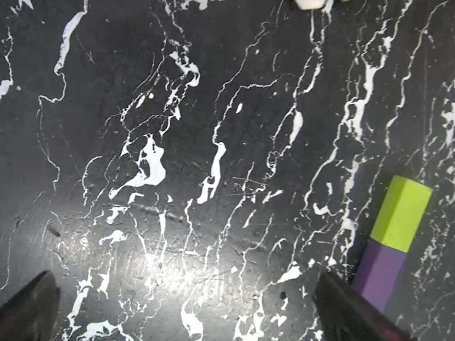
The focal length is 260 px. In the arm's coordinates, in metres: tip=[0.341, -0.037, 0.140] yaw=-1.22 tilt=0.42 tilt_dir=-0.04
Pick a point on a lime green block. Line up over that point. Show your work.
Lime green block: at (405, 203)
Spot straight below the gripper: (166, 189)
Error right in the image ≈ 0.213 m
Error up in the image ≈ -0.017 m
Image right, in the arm's axes = (cos(yaw), sin(yaw)) = (cos(-1.22), sin(-1.22)) = (0.344, -0.939)
Image up, in the arm's axes = (-sin(yaw), cos(yaw)) = (0.939, 0.344)
Move = error right × image right + error up × image up = 0.213 × (0.344, -0.939) + (-0.017) × (0.939, 0.344) = (0.057, -0.206) m
Goal = tip + move = (0.341, -0.037) + (0.057, -0.206) = (0.398, -0.243) m
Length of the move = √(0.057² + (-0.206)²) = 0.214 m
Already lined up (within 0.02 m)? 0.214 ≥ 0.02, so no
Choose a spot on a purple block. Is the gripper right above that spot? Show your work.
Purple block: at (381, 262)
Spot straight below the gripper: (166, 189)
Error right in the image ≈ 0.193 m
Error up in the image ≈ -0.069 m
Image right, in the arm's axes = (cos(yaw), sin(yaw)) = (cos(-1.22), sin(-1.22)) = (0.344, -0.939)
Image up, in the arm's axes = (-sin(yaw), cos(yaw)) = (0.939, 0.344)
Move = error right × image right + error up × image up = 0.193 × (0.344, -0.939) + (-0.069) × (0.939, 0.344) = (0.002, -0.205) m
Goal = tip + move = (0.341, -0.037) + (0.002, -0.205) = (0.343, -0.242) m
Length of the move = √(0.002² + (-0.205)²) = 0.205 m
Lined up (within 0.02 m)? 0.205 ≥ 0.02, so no
